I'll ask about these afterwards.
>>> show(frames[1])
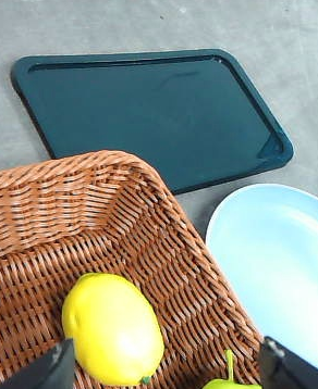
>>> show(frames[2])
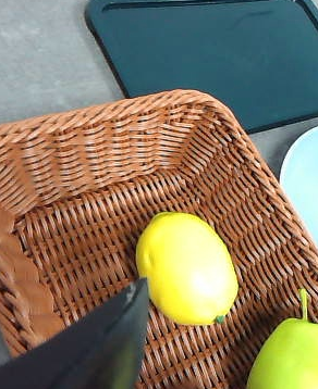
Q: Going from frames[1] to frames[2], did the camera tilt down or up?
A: down
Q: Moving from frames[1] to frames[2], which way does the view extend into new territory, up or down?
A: down
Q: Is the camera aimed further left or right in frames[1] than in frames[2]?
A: right
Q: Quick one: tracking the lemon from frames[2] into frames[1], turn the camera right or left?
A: left
